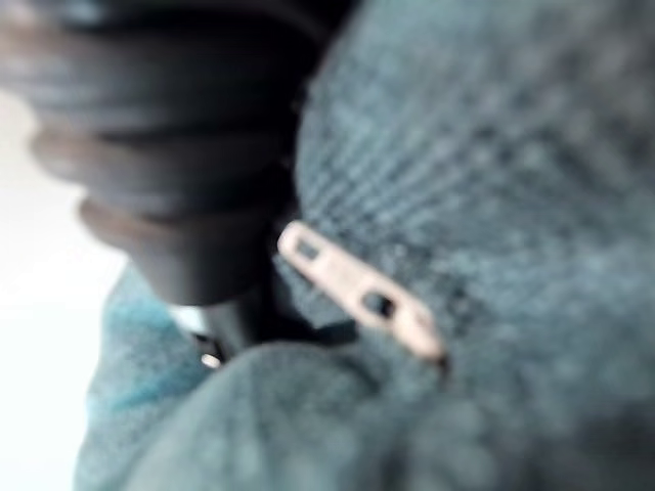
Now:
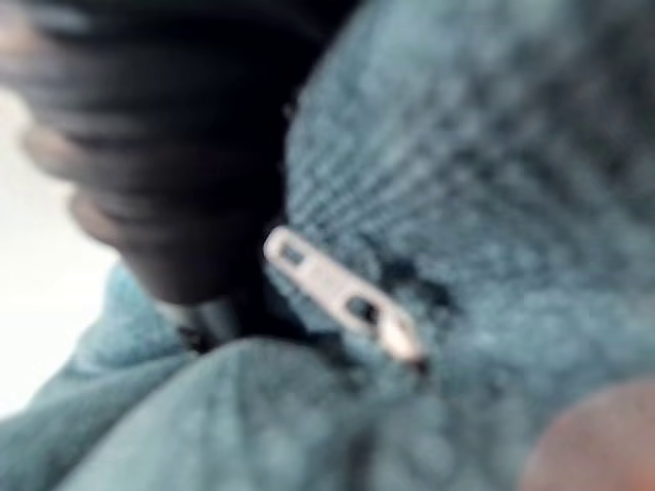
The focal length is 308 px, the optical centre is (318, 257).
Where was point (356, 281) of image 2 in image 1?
moved
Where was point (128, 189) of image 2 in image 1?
on the gripper
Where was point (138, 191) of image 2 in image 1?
on the gripper
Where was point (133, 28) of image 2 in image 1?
on the gripper
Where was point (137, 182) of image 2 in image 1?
on the gripper
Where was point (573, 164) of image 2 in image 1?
on the gripper
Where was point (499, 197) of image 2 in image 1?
on the gripper
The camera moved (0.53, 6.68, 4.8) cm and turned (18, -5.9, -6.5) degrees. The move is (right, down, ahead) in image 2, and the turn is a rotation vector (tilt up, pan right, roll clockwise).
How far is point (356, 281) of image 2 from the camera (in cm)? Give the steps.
Match in image 1: it moved, so can't triangulate
Depth by eye ≈ 5.0 cm
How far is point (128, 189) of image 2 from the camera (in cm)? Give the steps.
Match in image 1: it moves with the camera, so can't triangulate
Depth by eye ≈ 6.2 cm
